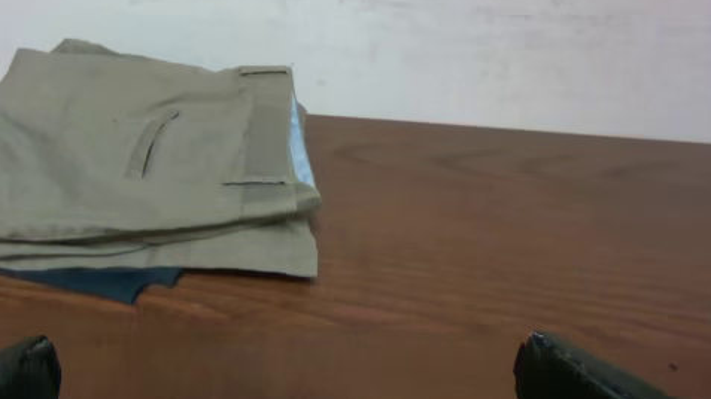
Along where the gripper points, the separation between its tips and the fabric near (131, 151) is 10.4 in.
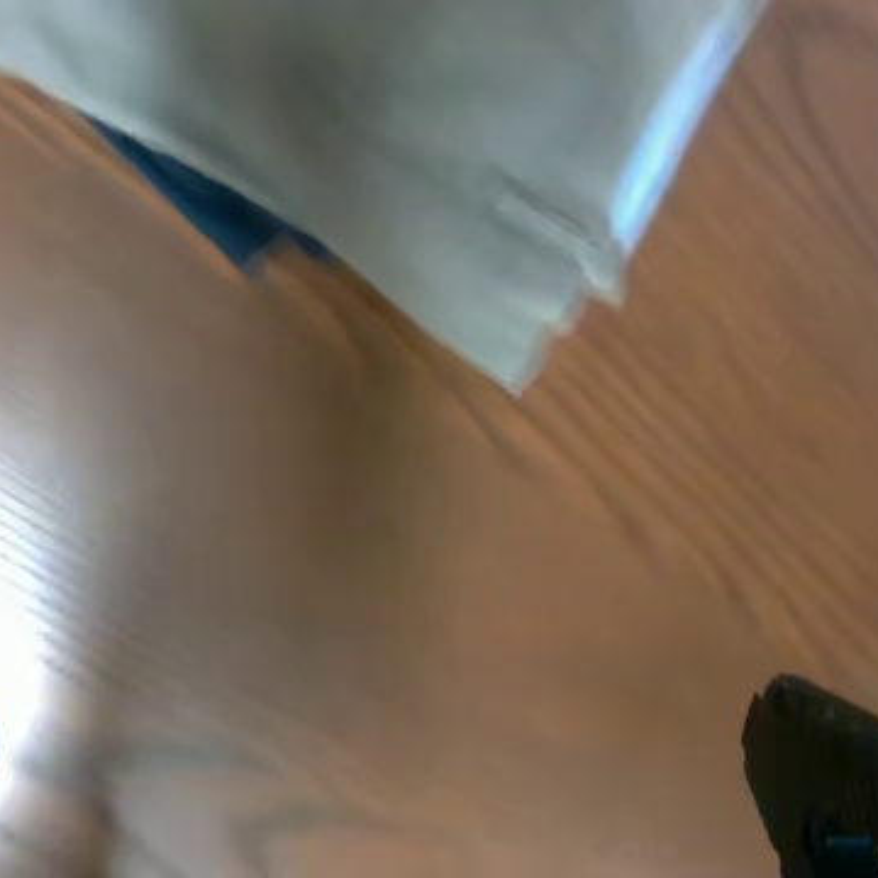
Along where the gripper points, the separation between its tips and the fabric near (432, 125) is 8.8 in.
